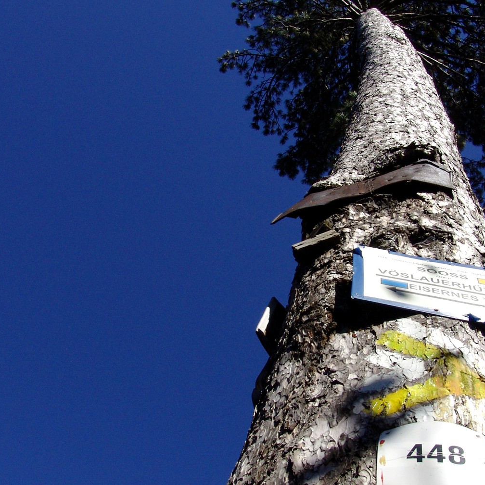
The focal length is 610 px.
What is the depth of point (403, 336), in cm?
80.5
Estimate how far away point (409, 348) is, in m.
0.786
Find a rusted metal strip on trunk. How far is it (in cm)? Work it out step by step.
Position in the image: (372, 186)
Opposite edges: (272, 219), (444, 169)
Span in the image = sqrt((444 - 272)^2 + (219 - 169)^2) = 179 px
True span ≈ 36.0 cm
Depth = focal length * true span / span in the image = 610 * 36.0 / 179 = 122.7 cm
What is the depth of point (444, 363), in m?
0.763
